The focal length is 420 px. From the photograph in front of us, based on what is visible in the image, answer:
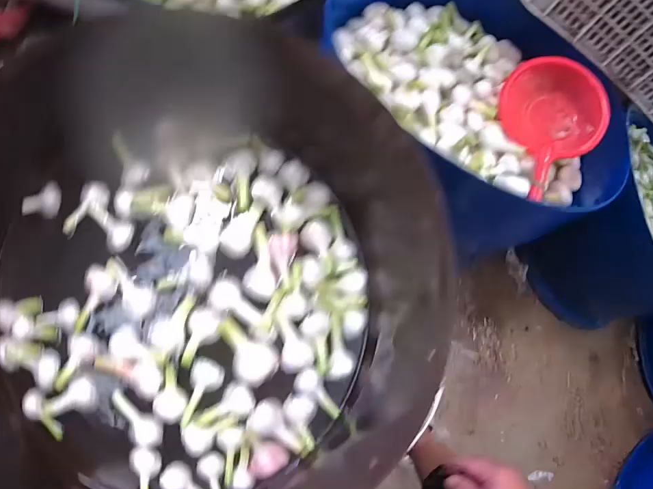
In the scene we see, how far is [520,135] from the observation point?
761 mm

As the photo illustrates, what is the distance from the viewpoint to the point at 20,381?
458 millimetres

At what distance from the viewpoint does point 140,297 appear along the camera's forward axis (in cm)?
52.4

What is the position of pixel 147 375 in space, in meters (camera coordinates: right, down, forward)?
(-0.235, 0.171, 0.499)

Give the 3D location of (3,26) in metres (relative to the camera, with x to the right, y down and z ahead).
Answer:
(-0.932, -0.647, 0.823)

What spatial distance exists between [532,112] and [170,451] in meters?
0.915

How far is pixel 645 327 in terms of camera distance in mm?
1089

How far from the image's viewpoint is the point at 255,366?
542 millimetres

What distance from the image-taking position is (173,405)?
1.649 feet

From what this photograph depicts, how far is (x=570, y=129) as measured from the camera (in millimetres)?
756

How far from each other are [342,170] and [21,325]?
0.518 metres

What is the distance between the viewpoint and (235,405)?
1.726 feet

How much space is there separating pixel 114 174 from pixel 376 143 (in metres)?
0.379

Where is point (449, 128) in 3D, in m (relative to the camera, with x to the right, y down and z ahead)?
(0.232, -0.219, 0.746)

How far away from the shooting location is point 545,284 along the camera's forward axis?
43.99 inches

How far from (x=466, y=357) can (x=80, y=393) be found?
84.9 cm
